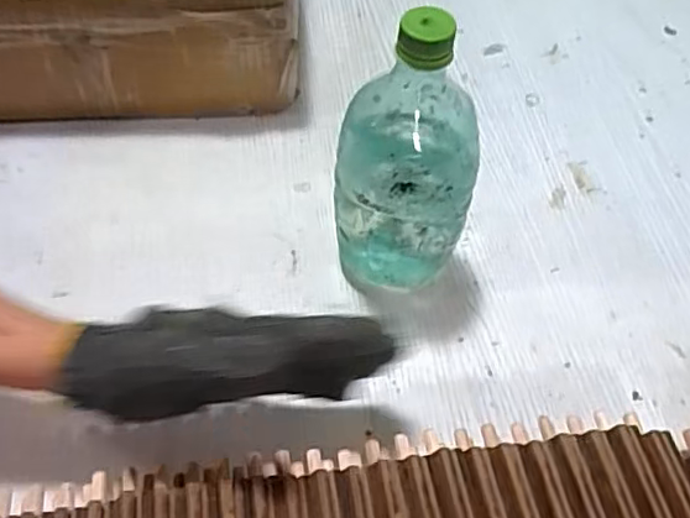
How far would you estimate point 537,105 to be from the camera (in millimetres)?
635

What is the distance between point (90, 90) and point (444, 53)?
344 mm

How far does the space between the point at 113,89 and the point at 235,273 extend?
8.01 inches

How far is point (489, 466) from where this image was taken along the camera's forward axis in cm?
39.0

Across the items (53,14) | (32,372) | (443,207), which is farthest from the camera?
(53,14)

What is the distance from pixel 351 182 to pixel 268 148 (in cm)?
16.2

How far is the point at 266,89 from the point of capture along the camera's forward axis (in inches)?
23.53

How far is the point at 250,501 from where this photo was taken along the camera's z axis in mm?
375

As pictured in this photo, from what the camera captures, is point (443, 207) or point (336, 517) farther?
point (443, 207)

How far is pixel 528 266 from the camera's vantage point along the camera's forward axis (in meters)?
0.535

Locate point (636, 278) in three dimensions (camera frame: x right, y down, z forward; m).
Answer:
(0.214, 0.013, 0.527)

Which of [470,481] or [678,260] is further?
[678,260]

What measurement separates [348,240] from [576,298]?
172 millimetres

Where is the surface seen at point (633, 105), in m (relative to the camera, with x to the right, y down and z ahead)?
(0.260, -0.140, 0.639)

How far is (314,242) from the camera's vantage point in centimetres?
53.9

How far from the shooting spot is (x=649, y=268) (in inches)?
20.95

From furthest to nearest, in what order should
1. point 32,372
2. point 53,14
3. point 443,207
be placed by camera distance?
point 53,14 > point 443,207 > point 32,372

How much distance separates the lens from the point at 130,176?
561 mm

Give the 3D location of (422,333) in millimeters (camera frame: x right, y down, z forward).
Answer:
(54, 51, 500)

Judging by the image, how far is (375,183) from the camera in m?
0.436

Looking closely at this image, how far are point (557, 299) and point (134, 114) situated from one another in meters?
0.385

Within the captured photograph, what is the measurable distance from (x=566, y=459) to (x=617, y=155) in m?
0.304

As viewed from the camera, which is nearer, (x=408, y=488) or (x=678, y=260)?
(x=408, y=488)
